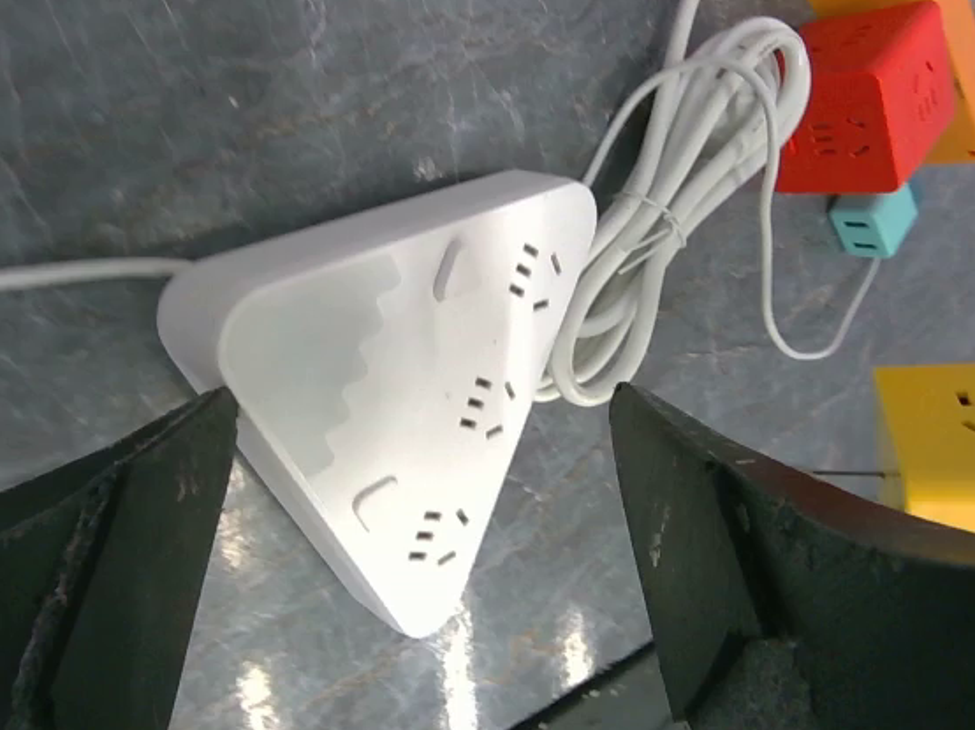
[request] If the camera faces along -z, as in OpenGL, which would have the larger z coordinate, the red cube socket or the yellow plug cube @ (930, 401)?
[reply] the yellow plug cube
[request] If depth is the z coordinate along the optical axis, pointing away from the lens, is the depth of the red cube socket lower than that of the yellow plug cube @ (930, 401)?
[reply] no
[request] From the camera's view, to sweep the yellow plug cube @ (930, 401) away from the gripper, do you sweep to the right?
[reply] yes
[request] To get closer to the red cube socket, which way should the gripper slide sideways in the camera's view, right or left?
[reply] right
